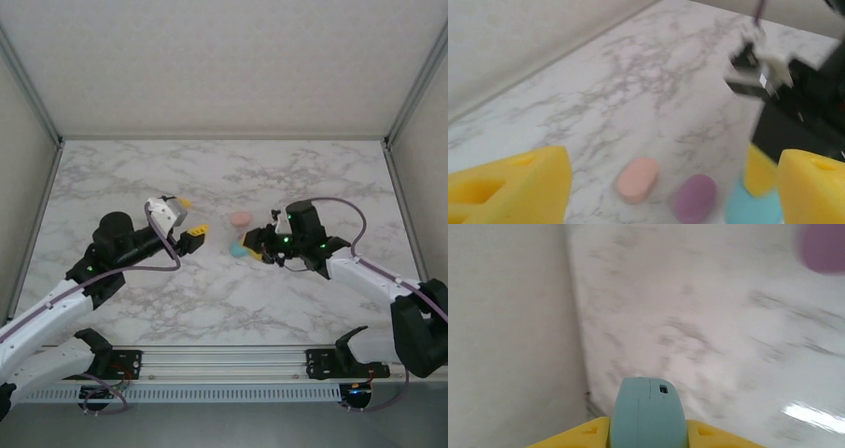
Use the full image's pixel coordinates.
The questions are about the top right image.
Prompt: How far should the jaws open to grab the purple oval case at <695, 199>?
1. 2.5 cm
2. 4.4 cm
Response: 2.

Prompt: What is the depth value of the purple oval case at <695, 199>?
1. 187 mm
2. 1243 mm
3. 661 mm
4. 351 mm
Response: 4.

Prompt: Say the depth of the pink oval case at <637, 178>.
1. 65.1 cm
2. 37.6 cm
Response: 2.

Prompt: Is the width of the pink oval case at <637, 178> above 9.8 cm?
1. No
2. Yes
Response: 1.

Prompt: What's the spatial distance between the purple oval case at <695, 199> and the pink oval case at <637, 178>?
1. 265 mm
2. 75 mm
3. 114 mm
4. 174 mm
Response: 2.

